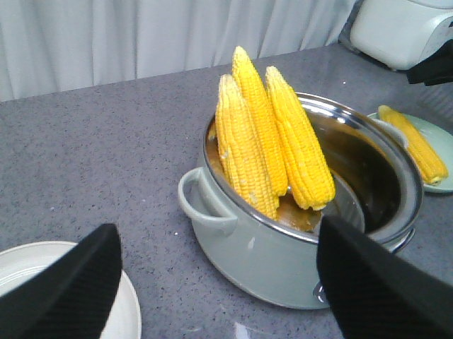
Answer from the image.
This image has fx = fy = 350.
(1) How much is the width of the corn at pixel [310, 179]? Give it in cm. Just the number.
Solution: 4.3
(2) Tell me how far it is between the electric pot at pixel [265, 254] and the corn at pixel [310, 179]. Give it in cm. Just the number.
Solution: 12.4
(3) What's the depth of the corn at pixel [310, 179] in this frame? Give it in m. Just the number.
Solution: 0.414
